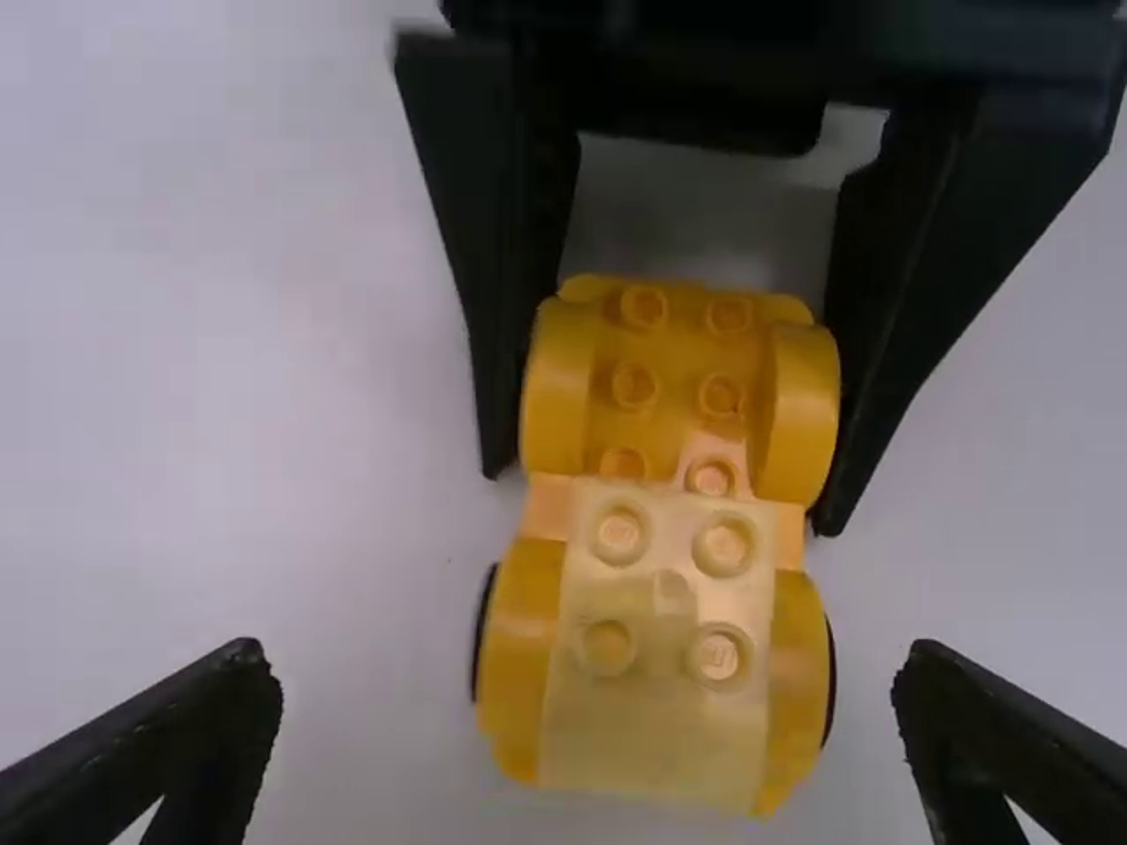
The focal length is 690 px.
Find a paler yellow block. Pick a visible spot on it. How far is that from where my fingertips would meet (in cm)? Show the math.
Where the fingertips would meet: pixel (582, 678), depth ≈ 9.5 cm
Paler yellow block: pixel (655, 655), depth ≈ 10.5 cm
Ahead = object depth − fingertip depth = 10.5 − 9.5 = 1.0 cm
Right of the fingertips ≈ 1.1 cm
Down from the fingertips ≈ 0.0 cm
Distance = √(ahead² + right² + down²) = √(1.0² + 1.1² + 0.0²) = 1.5 cm
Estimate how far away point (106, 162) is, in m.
0.170
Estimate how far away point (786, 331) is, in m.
0.127
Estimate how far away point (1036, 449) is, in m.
0.146
